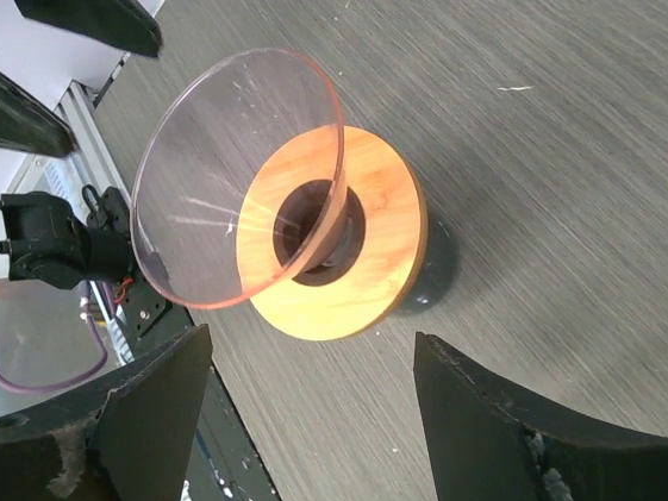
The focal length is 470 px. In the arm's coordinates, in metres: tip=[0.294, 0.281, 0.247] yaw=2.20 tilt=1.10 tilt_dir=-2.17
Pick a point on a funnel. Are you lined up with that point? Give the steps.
Funnel: pixel (206, 196)
Going straight down, the gripper lands at: (483, 343)
Error right in the image ≈ -0.094 m
Error up in the image ≈ 0.075 m
Image right, in the arm's axes = (cos(yaw), sin(yaw)) = (cos(2.20), sin(2.20)) = (-0.589, 0.808)
Image up, in the arm's axes = (-sin(yaw), cos(yaw)) = (-0.808, -0.589)
Move = error right × image right + error up × image up = -0.094 × (-0.589, 0.808) + 0.075 × (-0.808, -0.589) = (-0.005, -0.120) m
Target = tip + move = (0.294, 0.281) + (-0.005, -0.120) = (0.289, 0.161) m
Length of the move = √((-0.005)² + (-0.120)²) = 0.120 m
Lined up (within 0.02 m)? 0.120 ≥ 0.02, so no
